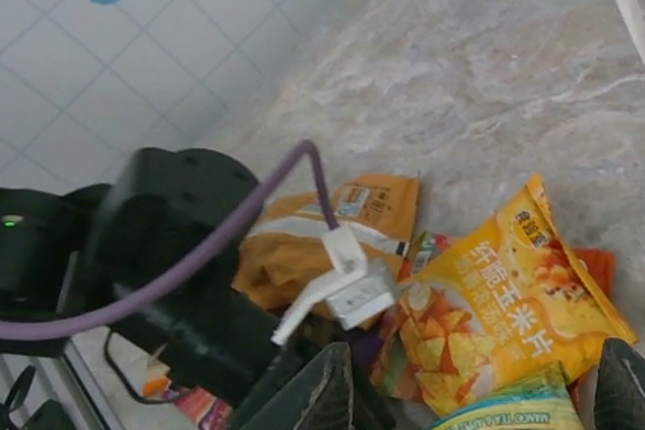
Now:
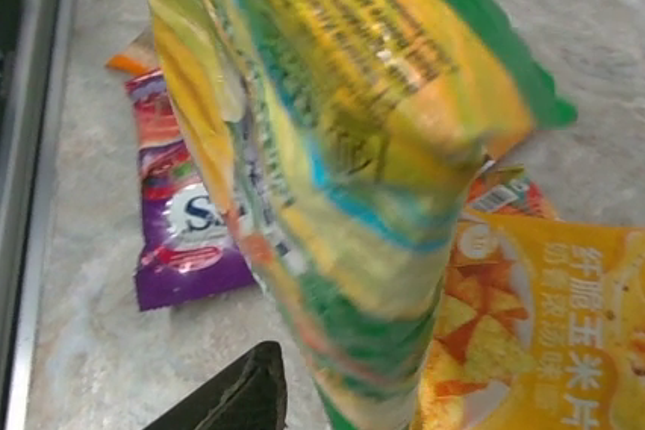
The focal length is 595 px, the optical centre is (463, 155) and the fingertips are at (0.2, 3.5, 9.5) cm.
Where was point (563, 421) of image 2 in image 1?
[534, 355]
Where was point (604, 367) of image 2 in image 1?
[532, 306]
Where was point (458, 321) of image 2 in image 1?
[438, 352]
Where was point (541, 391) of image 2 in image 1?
[508, 350]
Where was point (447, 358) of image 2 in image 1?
[448, 377]
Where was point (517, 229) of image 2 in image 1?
[434, 269]
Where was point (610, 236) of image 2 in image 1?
[488, 226]
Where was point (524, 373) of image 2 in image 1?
[492, 348]
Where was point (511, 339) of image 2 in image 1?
[471, 336]
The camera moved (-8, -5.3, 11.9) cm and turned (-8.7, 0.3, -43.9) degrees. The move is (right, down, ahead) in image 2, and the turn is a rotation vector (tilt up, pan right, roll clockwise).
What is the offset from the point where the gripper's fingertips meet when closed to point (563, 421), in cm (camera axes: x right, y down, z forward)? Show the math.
Same point in image 1: (534, 355)
Lens distortion: small
Without the rotation = (534, 355) rotated by (8.7, -0.3, 43.9) degrees = (408, 259)
Disparity in y = 259 − 421 = -162 px
Pixels from centre = 259 − 155 = 104 px
Depth = (focal length × move down − pixels from centre × move ahead) ÷ disparity = (595 × (-5.3) − 104 × 11.9) ÷ (-162) = (-3153.5 − 1237.6) ÷ (-162) = -4391.1 ÷ (-162) = 27.1 cm
Right of the camera = (x − centre x) × depth ÷ focal length = (563 − 463) × 27.1 ÷ 595 = 4.6 cm
Down from the camera = (y − centre y) × depth ÷ focal length = (421 − 155) × 27.1 ÷ 595 = 12.1 cm
Offset = (right, down, depth) − fingertips = (4.6, 12.1, 27.1) − (0.2, 3.5, 9.5) = (4.4, 8.6, 17.6) cm
Between the fingers? no
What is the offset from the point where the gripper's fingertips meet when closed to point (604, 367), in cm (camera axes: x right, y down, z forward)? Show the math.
Same point in image 1: (532, 306)
Lens distortion: small
Without the rotation = (532, 306) rotated by (8.7, -0.3, 43.9) degrees = (439, 225)
Disparity in x = 439 − 604 = -165 px
Pixels from centre = 439 − 463 = -24 px
Depth = (focal length × move right − pixels from centre × move ahead) ÷ disparity = (595 × (-8) − (-24) × 11.9) ÷ (-165) = (-4760 − (-285.6)) ÷ (-165) = -4474.4 ÷ (-165) = 27.1 cm
Right of the camera = (x − centre x) × depth ÷ focal length = (604 − 463) × 27.1 ÷ 595 = 6.4 cm
Down from the camera = (y − centre y) × depth ÷ focal length = (367 − 155) × 27.1 ÷ 595 = 9.7 cm
Offset = (right, down, depth) − fingertips = (6.4, 9.7, 27.1) − (0.2, 3.5, 9.5) = (6.2, 6.2, 17.6) cm
Between the fingers? no
